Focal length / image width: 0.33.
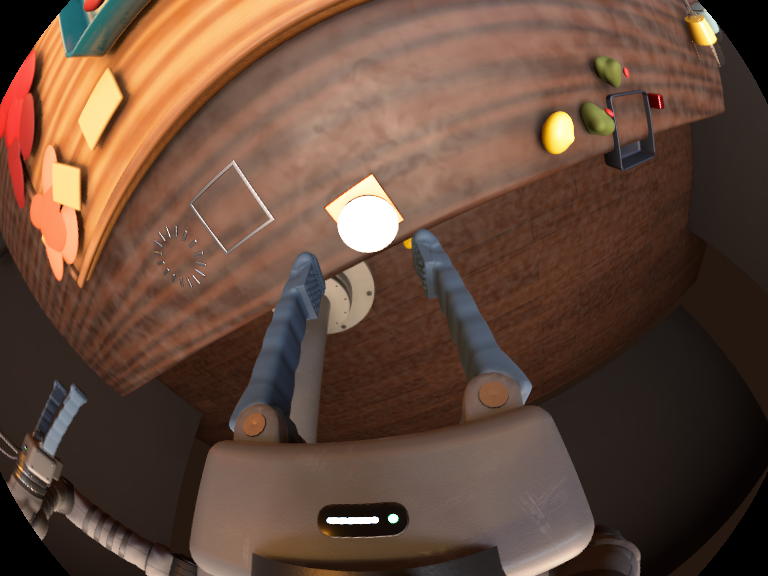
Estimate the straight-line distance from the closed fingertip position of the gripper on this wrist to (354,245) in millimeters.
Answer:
118

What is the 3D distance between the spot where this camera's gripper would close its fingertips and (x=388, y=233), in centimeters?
11.7

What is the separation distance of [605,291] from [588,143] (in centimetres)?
181.1

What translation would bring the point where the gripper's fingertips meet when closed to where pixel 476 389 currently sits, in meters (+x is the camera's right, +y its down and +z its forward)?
(0.040, 0.048, -0.106)

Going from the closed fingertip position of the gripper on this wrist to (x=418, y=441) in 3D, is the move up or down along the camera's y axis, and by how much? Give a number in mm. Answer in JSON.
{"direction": "down", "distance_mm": 53}

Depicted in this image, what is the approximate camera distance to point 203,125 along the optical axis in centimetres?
19.5

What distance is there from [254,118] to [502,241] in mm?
1169

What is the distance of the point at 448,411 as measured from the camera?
2.014 meters

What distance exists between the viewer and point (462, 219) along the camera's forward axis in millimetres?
1062

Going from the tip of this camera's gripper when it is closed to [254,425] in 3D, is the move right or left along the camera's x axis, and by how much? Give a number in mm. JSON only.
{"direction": "left", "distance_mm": 30}

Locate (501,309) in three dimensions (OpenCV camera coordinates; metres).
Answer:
(0.682, 0.125, 1.381)

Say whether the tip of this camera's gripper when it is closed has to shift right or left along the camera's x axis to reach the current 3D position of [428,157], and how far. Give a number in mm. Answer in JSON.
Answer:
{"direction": "right", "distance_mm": 60}

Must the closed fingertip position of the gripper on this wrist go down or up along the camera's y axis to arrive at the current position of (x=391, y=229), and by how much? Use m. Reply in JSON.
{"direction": "up", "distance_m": 0.047}

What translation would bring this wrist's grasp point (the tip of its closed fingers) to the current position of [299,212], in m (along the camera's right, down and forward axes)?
(-0.083, -0.067, 0.095)

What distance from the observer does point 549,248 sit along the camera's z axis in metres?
1.172

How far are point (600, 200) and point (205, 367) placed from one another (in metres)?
2.783

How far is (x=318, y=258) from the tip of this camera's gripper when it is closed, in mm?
147

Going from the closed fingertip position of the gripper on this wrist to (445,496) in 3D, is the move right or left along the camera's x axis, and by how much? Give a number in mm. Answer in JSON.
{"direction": "right", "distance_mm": 25}

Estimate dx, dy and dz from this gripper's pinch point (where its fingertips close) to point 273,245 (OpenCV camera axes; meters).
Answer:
(-0.122, -0.034, 0.114)

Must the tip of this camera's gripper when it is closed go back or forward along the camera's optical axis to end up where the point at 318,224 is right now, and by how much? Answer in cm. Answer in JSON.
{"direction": "forward", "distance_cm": 10.5}
